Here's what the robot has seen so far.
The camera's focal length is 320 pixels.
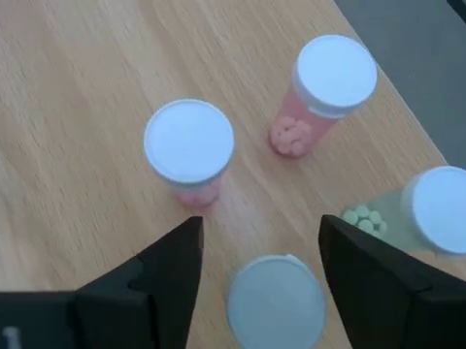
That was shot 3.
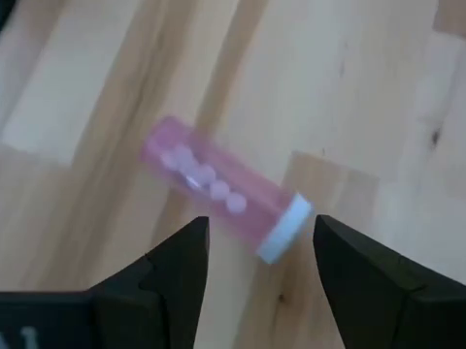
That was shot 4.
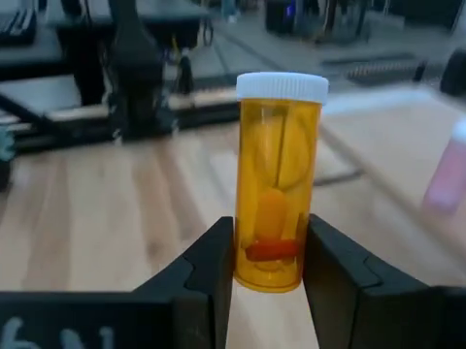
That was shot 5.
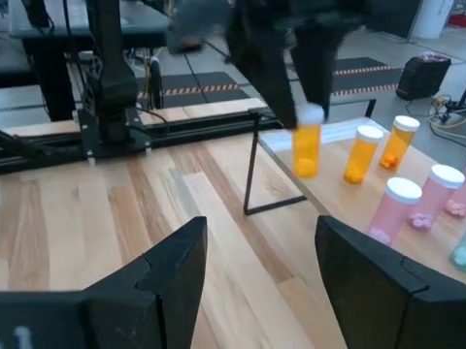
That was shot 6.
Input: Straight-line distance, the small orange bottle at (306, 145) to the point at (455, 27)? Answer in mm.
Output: about 7042 millimetres
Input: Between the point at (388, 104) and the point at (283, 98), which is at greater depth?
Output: the point at (388, 104)
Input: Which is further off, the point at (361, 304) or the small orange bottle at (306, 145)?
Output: the small orange bottle at (306, 145)
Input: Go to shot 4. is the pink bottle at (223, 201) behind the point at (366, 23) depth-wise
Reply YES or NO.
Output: NO
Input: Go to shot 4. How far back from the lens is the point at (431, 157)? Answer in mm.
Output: about 131 millimetres
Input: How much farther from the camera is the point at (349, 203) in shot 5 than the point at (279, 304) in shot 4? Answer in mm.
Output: 337 millimetres
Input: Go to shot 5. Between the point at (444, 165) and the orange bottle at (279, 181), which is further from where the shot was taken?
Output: the point at (444, 165)
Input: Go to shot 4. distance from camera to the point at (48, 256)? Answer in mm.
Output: about 126 millimetres
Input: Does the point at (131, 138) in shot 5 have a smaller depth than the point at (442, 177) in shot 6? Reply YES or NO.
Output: NO
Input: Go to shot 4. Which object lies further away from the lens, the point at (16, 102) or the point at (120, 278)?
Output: the point at (16, 102)
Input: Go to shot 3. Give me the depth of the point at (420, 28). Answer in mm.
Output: about 1367 millimetres
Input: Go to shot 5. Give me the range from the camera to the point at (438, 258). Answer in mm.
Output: about 379 millimetres
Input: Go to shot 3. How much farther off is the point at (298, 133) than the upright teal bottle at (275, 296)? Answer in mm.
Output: about 50 millimetres
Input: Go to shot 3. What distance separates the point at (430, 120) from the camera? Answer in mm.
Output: about 1257 millimetres
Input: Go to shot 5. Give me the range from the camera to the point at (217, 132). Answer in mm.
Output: about 630 millimetres
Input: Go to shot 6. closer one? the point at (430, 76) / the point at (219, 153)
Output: the point at (219, 153)
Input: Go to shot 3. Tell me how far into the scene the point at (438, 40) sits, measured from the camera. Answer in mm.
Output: about 1358 millimetres
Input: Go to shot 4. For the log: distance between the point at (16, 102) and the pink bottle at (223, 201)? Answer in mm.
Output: about 102 millimetres
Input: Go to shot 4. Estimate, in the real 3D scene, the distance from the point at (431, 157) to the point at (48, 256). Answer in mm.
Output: about 162 millimetres
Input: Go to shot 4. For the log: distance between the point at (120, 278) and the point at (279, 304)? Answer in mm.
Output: about 77 millimetres
